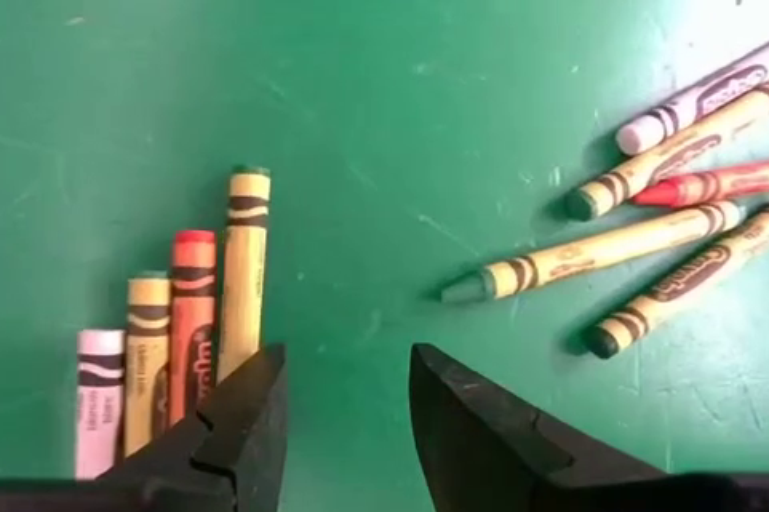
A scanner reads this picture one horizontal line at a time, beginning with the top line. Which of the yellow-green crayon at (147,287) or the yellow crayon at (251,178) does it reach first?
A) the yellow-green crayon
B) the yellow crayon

B

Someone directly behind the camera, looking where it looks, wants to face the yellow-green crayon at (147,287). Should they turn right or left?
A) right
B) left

B

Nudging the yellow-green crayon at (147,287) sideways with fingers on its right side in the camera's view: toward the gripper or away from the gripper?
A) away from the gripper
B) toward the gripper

A

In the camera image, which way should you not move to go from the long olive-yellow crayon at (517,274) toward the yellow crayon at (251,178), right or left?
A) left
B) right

B

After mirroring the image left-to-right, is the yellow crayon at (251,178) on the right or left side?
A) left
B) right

B

